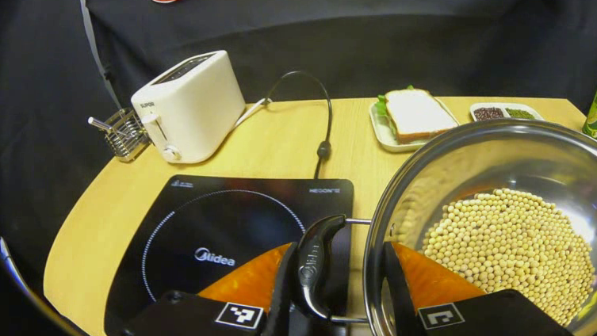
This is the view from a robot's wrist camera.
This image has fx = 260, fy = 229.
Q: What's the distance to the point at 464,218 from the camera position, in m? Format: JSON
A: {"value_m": 0.179}
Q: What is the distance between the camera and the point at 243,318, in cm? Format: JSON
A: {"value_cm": 7.3}
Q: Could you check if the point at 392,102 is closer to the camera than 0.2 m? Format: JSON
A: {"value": false}
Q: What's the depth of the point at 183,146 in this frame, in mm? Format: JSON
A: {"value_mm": 404}
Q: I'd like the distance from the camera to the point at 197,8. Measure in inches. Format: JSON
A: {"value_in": 18.8}
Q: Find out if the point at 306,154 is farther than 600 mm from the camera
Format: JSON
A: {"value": false}
